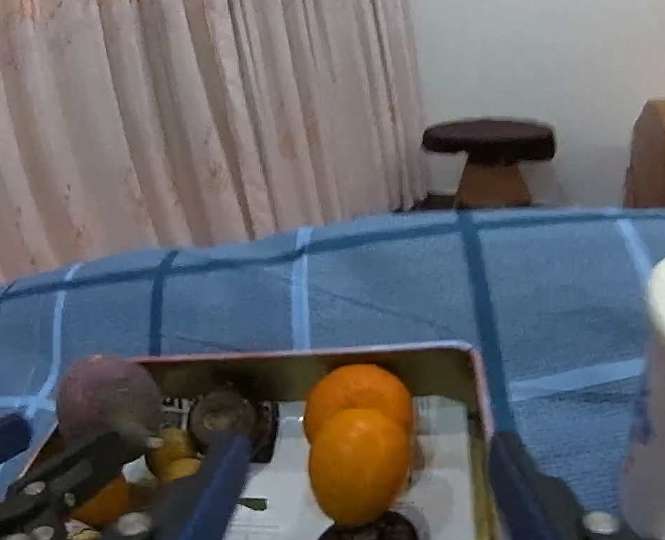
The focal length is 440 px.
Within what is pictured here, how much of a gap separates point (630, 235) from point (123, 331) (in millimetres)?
343

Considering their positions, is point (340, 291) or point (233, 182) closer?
point (340, 291)

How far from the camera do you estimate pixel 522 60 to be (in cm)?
192.0

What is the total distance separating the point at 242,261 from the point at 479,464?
19.2 cm

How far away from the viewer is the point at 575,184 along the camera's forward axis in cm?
206.7

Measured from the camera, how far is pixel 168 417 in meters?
0.219

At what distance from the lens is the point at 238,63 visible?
4.455 feet

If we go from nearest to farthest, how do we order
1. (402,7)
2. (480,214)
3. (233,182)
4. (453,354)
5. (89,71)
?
1. (453,354)
2. (480,214)
3. (89,71)
4. (233,182)
5. (402,7)

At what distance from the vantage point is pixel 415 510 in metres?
0.154

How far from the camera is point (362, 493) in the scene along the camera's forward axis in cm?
12.3

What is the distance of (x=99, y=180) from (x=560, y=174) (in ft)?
7.063

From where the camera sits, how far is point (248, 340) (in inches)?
9.95

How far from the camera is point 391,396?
0.544ft

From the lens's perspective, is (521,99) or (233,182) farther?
(521,99)

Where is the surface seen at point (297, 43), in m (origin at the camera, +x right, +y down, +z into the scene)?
(-0.152, -0.930, 1.593)

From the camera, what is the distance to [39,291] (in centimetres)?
31.9

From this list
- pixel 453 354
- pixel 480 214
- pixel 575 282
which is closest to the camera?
pixel 453 354

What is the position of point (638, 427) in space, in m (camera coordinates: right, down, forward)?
(0.104, 0.051, 0.113)

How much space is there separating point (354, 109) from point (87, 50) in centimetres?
125.8

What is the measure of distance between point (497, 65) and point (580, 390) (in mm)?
2292

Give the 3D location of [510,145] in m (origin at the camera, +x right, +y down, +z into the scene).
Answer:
(0.738, -0.546, 1.672)

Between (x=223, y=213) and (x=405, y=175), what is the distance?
1238 millimetres
